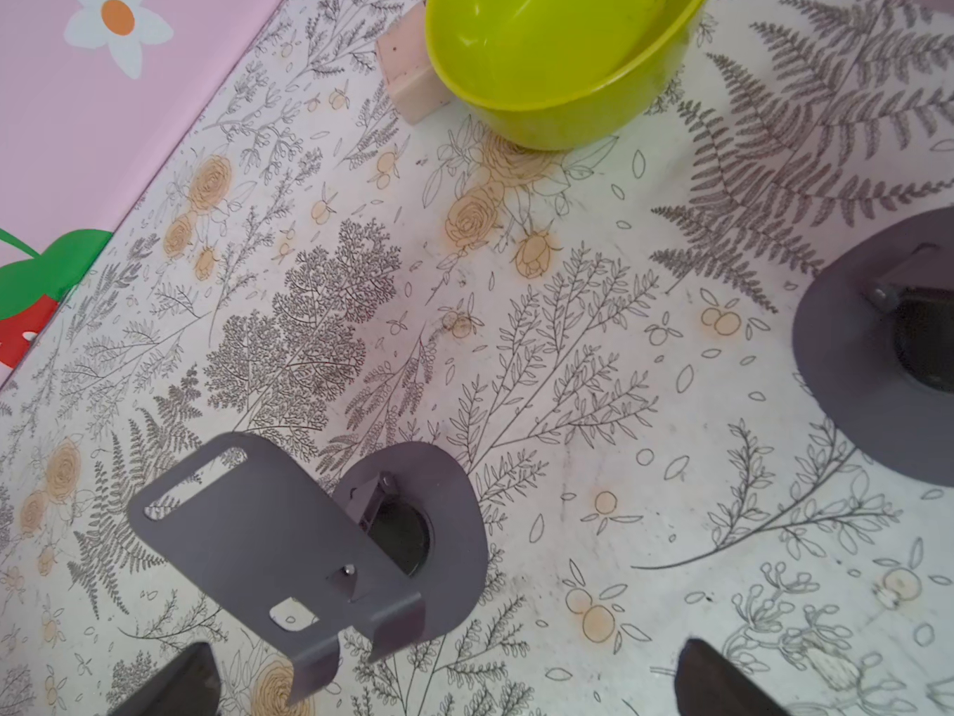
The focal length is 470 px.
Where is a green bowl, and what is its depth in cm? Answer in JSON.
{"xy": [556, 61], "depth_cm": 21.8}
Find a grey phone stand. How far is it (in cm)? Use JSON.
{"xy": [378, 556], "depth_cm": 14.9}
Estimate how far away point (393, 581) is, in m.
0.153
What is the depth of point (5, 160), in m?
0.328
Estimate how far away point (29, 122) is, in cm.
32.2
